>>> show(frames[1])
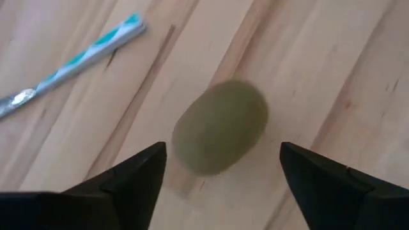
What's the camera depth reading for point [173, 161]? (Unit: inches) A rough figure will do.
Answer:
7
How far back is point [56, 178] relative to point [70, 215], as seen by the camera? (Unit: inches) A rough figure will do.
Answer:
6
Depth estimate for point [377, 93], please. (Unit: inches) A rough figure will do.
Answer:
6
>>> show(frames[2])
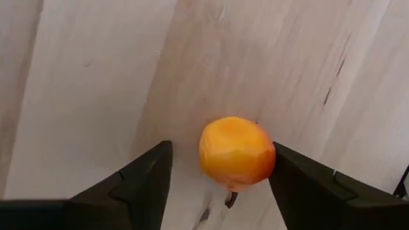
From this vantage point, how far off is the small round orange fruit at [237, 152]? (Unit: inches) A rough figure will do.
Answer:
4
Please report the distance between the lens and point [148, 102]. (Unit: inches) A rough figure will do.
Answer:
4
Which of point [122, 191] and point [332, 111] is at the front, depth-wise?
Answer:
point [122, 191]
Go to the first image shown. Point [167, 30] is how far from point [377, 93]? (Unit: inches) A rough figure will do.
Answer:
7
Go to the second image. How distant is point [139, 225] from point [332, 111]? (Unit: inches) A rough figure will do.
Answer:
4
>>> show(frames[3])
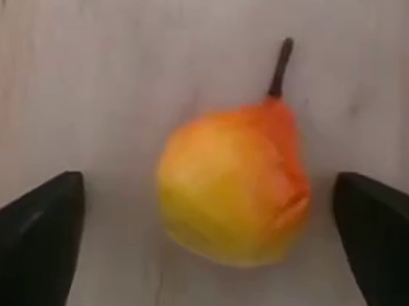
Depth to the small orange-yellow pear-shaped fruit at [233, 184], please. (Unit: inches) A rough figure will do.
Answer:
3
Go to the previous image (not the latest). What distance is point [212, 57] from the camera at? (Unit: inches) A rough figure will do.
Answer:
4
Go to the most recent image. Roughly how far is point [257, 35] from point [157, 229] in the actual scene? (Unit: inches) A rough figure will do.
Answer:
2
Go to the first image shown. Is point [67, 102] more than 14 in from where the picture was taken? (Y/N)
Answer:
N
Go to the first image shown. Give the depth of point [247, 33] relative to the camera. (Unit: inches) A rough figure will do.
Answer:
7
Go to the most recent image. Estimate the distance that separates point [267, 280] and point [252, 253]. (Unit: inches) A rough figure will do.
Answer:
1
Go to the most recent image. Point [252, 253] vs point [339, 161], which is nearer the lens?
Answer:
point [252, 253]
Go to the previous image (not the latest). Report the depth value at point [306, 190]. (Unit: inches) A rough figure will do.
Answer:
3
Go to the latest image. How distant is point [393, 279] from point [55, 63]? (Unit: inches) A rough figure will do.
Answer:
3
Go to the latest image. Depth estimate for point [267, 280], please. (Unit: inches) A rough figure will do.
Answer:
4
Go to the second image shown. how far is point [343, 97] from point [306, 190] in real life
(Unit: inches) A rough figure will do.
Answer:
3
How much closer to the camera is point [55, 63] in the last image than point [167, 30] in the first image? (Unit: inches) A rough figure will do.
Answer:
3
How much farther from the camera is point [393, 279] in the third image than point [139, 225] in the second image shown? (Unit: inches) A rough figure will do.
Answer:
1
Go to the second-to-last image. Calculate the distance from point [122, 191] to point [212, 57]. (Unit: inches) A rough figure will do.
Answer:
3
